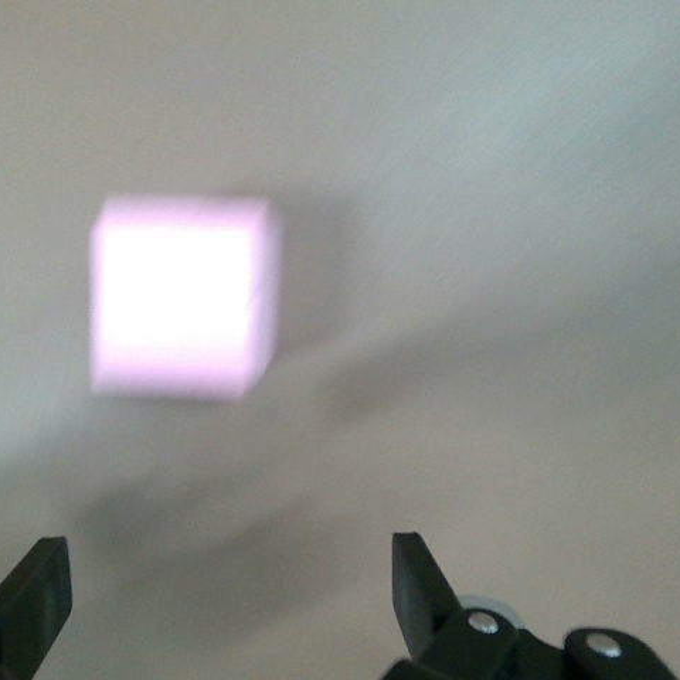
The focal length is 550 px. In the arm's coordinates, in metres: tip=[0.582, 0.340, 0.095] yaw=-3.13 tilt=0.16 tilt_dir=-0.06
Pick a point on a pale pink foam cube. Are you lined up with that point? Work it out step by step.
Pale pink foam cube: pixel (183, 265)
Where the gripper would land: (277, 448)
Offset right in the image ~ -0.023 m
Offset up in the image ~ 0.083 m
Image right, in the arm's axes = (cos(yaw), sin(yaw)) = (cos(-3.13), sin(-3.13)) = (-1.000, -0.012)
Image up, in the arm's axes = (-sin(yaw), cos(yaw)) = (0.012, -1.000)
Move = offset right * image right + offset up * image up = -0.023 * (-1.000, -0.012) + 0.083 * (0.012, -1.000) = (0.024, -0.083) m
New position = tip + move = (0.582, 0.340) + (0.024, -0.083) = (0.606, 0.257) m
Length of the move = sqrt(0.024**2 + (-0.083)**2) = 0.086 m
Lined up (within 0.02 m)? 0.086 >= 0.02, so no
